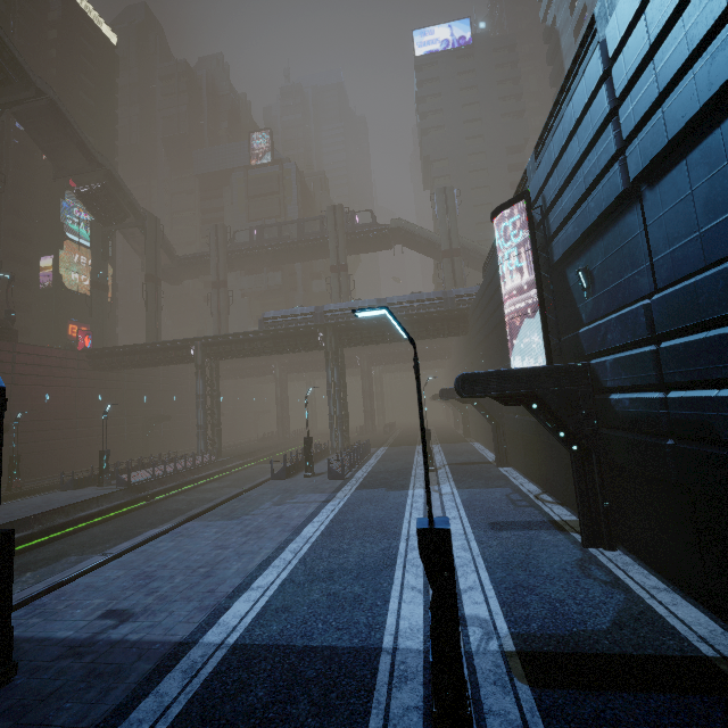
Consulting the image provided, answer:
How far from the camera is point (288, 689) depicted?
5.55 metres

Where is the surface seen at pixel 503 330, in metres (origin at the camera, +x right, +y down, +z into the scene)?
(7.91, -1.91, 20.67)

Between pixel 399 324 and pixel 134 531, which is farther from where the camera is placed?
pixel 134 531

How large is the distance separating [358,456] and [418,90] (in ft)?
213

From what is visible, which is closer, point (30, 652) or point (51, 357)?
point (30, 652)

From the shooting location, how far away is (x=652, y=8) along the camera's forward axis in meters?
6.40

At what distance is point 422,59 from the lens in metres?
63.1

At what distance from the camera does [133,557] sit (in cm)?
1148

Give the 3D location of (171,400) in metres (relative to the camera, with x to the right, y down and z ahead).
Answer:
(-27.00, 5.18, 50.97)

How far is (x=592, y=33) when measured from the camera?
905 centimetres

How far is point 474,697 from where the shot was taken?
17.0ft

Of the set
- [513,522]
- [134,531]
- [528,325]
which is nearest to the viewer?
[513,522]

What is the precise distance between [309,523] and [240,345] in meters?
25.6

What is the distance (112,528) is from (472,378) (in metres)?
19.9

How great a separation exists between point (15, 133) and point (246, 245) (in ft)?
101

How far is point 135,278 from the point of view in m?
77.3

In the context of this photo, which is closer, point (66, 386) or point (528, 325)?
point (528, 325)

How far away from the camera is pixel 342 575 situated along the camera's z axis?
923 cm

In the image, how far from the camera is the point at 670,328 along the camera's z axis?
22.0 ft

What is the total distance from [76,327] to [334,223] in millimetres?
37227

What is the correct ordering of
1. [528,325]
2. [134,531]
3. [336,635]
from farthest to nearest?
1. [134,531]
2. [528,325]
3. [336,635]

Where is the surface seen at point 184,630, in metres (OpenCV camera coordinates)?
(-3.60, 5.36, 7.32)

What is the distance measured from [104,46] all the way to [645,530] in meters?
87.9
